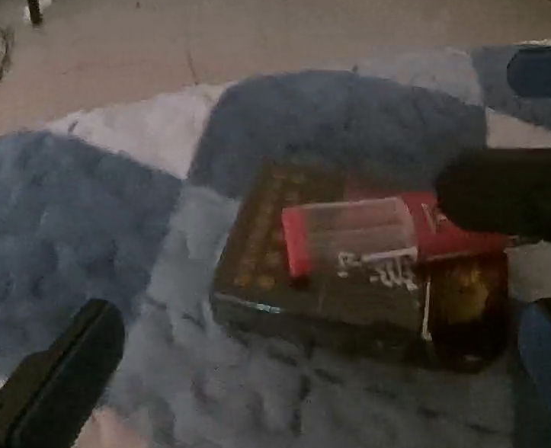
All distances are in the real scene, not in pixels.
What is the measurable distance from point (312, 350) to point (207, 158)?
0.096m

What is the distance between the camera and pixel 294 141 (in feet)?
0.690

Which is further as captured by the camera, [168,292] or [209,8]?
[209,8]

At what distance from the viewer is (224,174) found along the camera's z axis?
197mm

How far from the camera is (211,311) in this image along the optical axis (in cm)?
15.2

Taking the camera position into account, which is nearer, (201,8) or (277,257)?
(277,257)

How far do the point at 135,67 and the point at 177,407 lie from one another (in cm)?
107.3

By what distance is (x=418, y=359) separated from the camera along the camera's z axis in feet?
0.465

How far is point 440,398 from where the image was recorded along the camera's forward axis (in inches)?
5.47

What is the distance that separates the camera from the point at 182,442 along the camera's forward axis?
136 mm

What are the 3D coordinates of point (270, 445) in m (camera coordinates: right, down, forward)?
(-0.003, 0.070, 0.137)

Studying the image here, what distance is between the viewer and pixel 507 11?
53.14 inches

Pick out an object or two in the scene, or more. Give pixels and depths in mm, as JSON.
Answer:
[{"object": "blue-and-white patchwork quilt", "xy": [34, 231], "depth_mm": 177}]

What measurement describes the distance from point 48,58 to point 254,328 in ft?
4.017

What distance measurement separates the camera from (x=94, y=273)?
168mm

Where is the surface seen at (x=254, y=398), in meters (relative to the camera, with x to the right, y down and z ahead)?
(-0.008, 0.056, 0.145)

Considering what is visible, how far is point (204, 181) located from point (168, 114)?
1.88 inches
